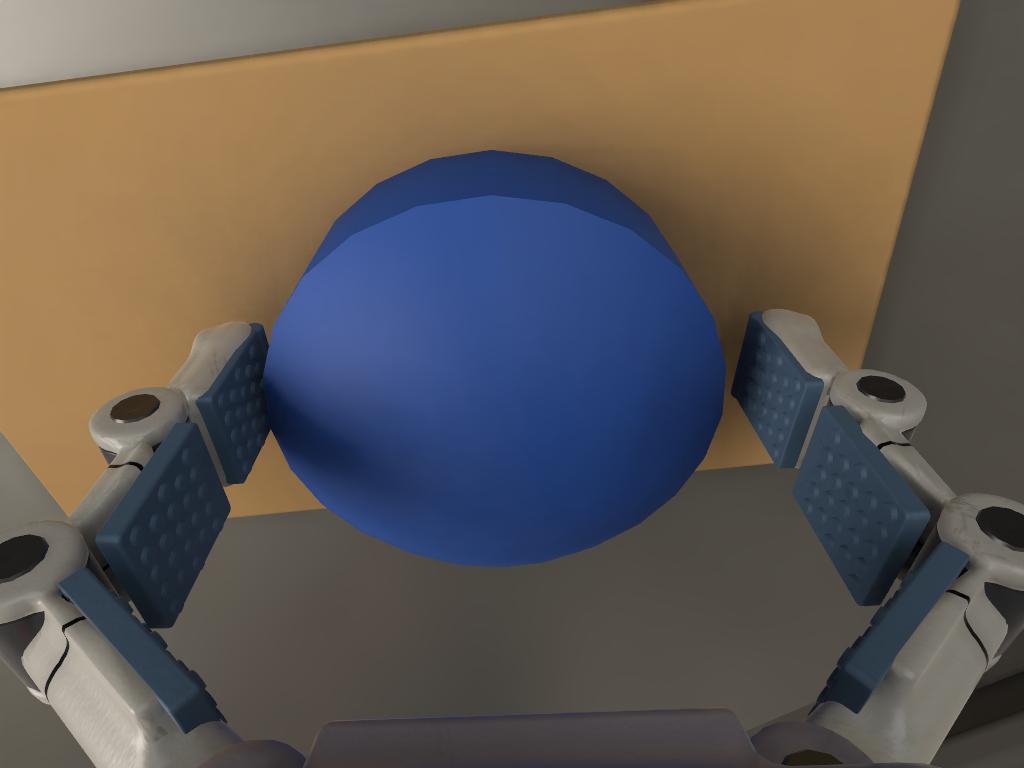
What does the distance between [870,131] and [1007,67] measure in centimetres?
3.2

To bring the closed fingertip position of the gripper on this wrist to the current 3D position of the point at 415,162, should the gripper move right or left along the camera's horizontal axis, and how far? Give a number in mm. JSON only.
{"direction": "left", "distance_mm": 19}

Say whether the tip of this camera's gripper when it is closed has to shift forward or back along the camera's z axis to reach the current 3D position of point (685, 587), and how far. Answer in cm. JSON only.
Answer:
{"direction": "forward", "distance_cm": 8.3}

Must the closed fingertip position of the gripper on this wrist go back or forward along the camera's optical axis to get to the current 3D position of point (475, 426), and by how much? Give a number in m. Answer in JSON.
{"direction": "back", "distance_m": 0.035}

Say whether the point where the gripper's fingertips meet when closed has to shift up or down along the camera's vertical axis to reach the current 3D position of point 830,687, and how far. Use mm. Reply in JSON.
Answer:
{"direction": "down", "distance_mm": 42}

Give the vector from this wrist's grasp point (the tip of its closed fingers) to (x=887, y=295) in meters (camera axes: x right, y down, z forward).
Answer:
(0.097, -0.016, 0.015)

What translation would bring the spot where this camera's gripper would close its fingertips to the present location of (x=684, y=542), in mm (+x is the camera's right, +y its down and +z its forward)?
(60, 61, 69)

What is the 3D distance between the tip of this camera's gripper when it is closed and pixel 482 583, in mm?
111

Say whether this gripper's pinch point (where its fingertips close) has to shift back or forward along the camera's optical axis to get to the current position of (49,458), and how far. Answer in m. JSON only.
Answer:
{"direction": "forward", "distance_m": 0.028}

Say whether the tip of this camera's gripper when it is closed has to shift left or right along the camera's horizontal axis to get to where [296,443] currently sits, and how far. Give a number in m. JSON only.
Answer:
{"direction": "left", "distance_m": 0.043}

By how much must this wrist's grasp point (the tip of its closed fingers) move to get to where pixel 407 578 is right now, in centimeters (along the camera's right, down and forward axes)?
(-3.6, 7.6, 7.6)

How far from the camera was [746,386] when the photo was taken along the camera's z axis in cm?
13.6

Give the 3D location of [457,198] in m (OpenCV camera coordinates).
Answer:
(-0.009, -0.031, 0.102)

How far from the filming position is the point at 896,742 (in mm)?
67

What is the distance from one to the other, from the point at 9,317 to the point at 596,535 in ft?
0.48

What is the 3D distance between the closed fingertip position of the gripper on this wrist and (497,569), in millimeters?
103

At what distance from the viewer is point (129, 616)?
0.242 ft

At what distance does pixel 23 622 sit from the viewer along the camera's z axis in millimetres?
77

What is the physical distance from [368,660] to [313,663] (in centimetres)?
2.2

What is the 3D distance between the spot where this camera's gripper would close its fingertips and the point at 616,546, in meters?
0.10
